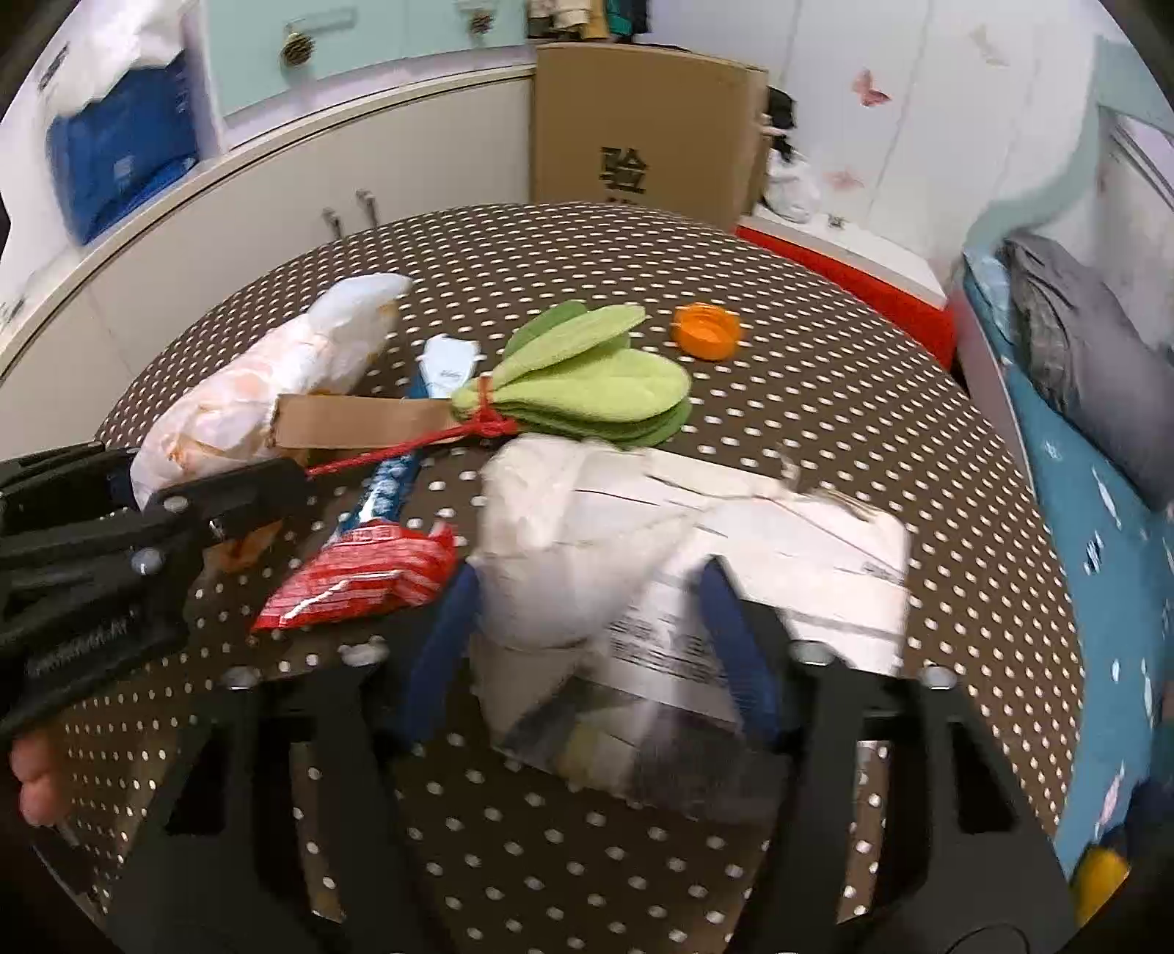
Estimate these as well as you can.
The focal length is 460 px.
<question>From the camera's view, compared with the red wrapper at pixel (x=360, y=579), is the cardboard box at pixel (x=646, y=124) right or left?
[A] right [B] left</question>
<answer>[A]</answer>
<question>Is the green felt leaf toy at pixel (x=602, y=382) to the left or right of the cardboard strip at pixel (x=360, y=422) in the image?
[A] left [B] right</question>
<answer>[B]</answer>
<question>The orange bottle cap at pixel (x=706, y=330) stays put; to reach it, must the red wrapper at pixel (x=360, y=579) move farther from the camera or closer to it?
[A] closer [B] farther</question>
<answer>[B]</answer>
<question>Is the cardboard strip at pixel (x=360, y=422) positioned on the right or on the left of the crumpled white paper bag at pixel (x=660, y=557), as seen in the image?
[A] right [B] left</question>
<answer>[B]</answer>
